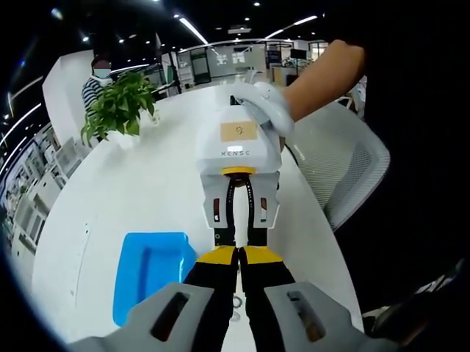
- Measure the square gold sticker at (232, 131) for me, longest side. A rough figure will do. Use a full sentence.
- The real-world length of the square gold sticker at (232, 131) comes to approximately 32 mm.
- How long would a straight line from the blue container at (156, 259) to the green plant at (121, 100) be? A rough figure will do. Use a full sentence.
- As the crow flies, the blue container at (156, 259) to the green plant at (121, 100) is 551 mm.
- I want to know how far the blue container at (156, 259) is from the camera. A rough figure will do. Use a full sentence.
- The photo places the blue container at (156, 259) at a depth of 215 mm.
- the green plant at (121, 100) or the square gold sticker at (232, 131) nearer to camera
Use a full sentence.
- For the green plant at (121, 100) versus the square gold sticker at (232, 131), closer to the camera is the square gold sticker.
